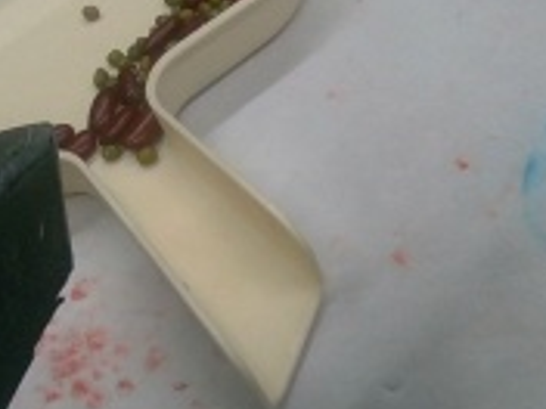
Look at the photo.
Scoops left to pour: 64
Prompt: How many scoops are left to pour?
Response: There are 64 scoops left to pour.

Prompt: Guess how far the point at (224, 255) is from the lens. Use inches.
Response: 6 inches.

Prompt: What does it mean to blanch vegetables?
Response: Boil briefly, then cool in ice water.

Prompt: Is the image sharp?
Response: No, it looks soft and somewhat blurry.

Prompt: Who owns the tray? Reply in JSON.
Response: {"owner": null, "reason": "The photo can't show who owns the tray."}

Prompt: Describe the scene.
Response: A cream-coloured tray with a pouring spout holds a scatter of dark red beans and small round green ones. It sits on a pale grey surface marked with red specks and a bit of blue. A dark green object juts in from the left edge.

